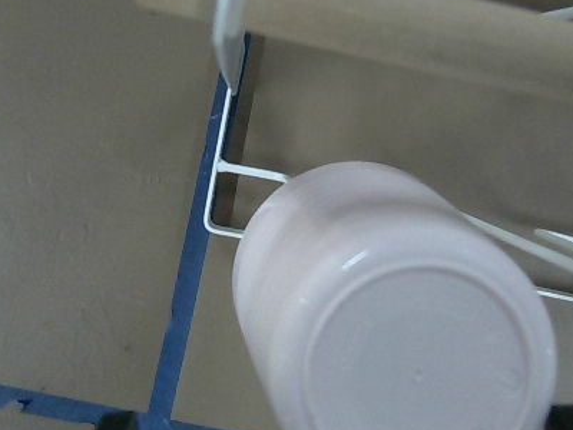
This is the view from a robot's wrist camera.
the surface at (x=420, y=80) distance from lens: 27.8 cm
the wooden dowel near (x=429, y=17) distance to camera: 10.4 cm
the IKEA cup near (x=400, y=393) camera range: 12.8 cm
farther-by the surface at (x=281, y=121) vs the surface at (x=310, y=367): 15.1 cm
